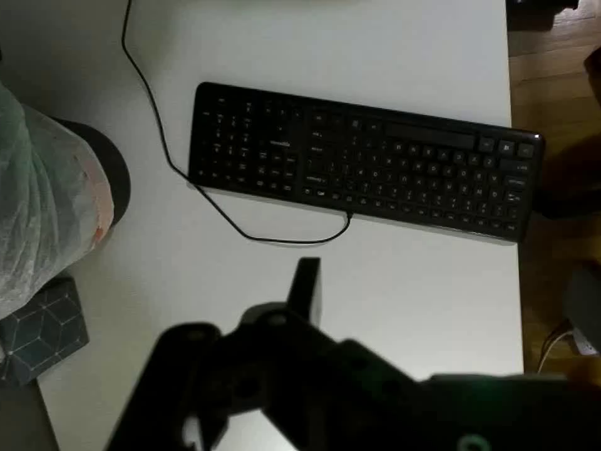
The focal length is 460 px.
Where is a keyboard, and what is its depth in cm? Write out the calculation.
Pixel: (365, 163)
Opposite edges: (191, 130), (534, 189)
Apparent span = √((534 - 191)² + (189 - 130)²) = 348 px
Real span ≈ 45.4 cm
Distance = focal length × real span / apparent span = 460 × 45.4 / 348 = 60.0 cm
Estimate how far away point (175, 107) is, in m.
0.630
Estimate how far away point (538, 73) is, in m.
1.231
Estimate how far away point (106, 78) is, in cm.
63.3
